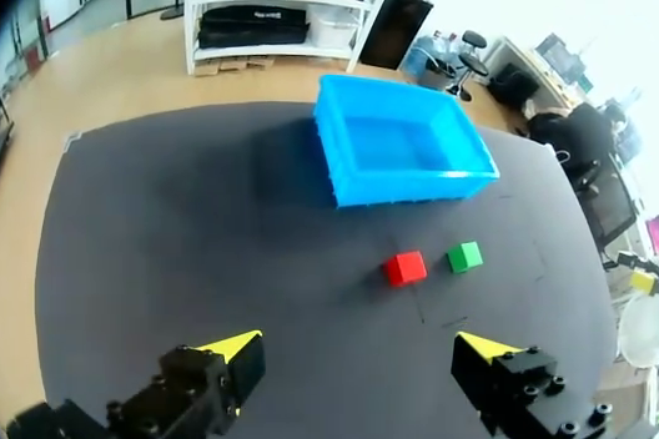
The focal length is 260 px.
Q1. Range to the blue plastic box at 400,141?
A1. roughly 375 mm

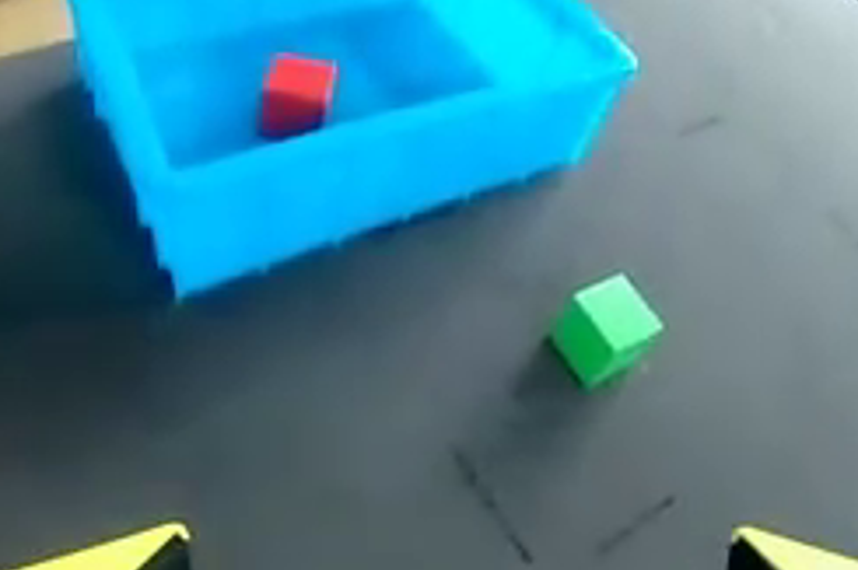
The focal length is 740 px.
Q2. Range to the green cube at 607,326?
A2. roughly 283 mm

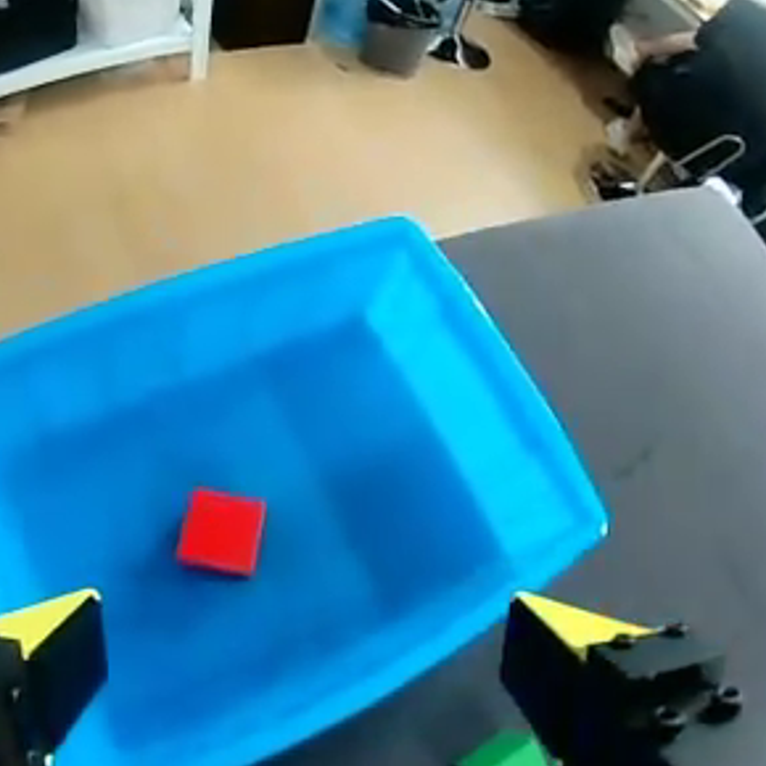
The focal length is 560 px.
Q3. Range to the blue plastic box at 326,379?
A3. roughly 280 mm

